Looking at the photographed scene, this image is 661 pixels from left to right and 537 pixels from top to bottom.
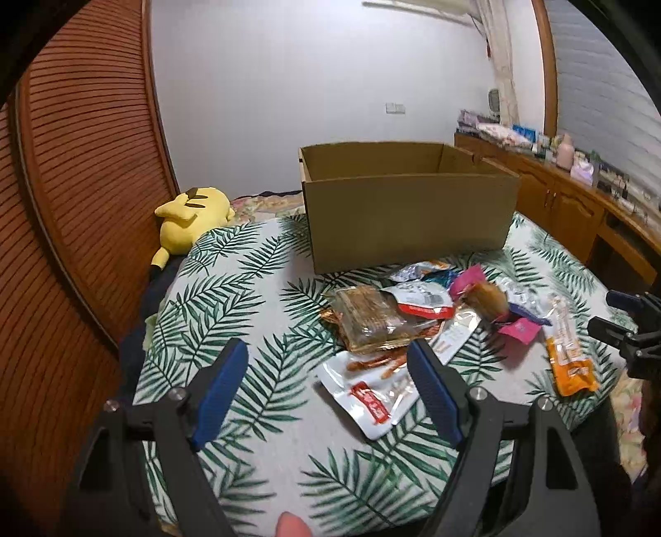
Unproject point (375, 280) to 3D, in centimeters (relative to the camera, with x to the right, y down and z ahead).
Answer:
(5.8, 0.7, 30.9)

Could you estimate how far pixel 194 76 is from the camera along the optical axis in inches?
50.89

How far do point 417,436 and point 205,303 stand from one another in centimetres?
27.9

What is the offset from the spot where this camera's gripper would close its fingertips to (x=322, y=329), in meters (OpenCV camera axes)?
(-0.005, 0.022, 0.125)

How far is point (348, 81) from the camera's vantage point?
1553 millimetres

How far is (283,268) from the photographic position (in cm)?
34.5

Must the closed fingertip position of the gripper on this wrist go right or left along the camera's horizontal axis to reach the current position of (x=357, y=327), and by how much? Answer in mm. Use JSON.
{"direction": "right", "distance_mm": 23}

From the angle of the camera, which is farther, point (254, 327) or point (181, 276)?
point (181, 276)

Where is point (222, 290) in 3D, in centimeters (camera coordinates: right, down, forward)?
(-14.1, 2.1, 31.6)

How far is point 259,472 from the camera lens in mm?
142

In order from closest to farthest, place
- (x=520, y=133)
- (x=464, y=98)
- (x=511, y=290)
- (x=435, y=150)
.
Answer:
(x=511, y=290) → (x=435, y=150) → (x=520, y=133) → (x=464, y=98)

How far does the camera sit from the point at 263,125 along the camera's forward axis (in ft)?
5.536

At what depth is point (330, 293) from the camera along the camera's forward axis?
29.7cm

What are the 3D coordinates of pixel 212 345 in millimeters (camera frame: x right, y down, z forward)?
(-123, 76, 243)

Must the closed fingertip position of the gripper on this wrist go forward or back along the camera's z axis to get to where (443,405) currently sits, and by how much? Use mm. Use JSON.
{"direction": "back", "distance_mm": 60}

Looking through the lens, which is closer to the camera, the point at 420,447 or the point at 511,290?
the point at 420,447

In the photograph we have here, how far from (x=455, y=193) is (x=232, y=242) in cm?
35.8

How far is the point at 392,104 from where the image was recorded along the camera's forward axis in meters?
1.704

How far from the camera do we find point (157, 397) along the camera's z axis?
0.189m

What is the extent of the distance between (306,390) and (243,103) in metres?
2.043

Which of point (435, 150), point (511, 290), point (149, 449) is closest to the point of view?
point (149, 449)

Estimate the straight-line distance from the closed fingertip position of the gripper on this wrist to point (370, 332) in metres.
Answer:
0.073

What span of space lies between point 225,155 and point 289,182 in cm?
59.6

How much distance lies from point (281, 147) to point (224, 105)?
603 mm

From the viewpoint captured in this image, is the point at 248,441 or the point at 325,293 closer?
the point at 248,441

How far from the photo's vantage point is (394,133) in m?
1.867

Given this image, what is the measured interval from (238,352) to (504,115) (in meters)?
2.367
